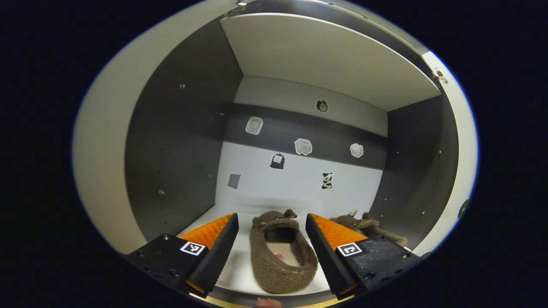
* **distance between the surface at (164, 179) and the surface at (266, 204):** 26.3 centimetres
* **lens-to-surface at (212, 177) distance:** 30.1 centimetres
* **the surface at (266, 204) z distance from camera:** 33.9 centimetres
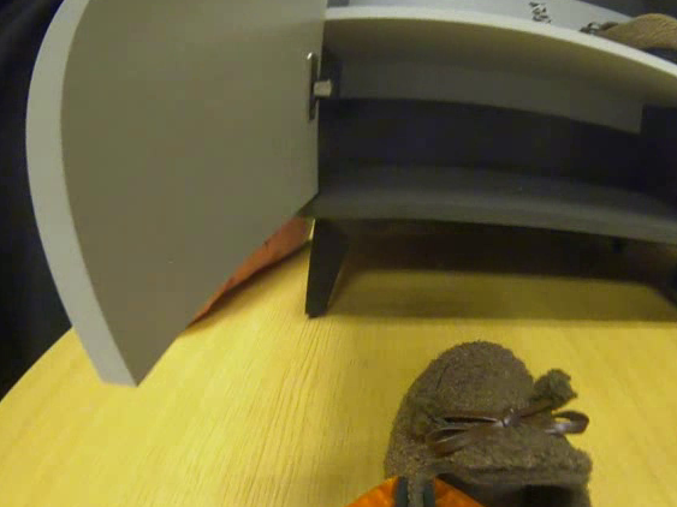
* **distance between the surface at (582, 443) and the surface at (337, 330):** 24.6 centimetres
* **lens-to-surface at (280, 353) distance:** 33.7 centimetres
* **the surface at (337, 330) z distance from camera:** 36.2 centimetres
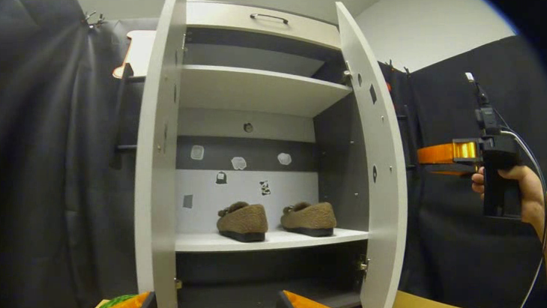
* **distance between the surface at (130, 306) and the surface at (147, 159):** 13.3 centimetres
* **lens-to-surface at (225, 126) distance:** 74.8 centimetres
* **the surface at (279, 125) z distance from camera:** 81.0 centimetres
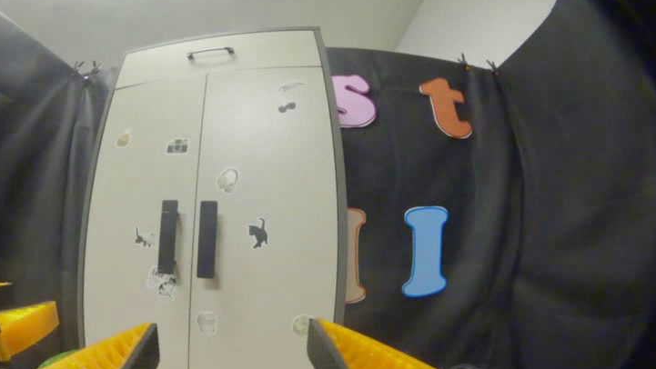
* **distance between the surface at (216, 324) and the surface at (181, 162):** 35.7 centimetres
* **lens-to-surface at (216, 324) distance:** 42.0 centimetres
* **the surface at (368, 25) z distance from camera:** 208.1 centimetres
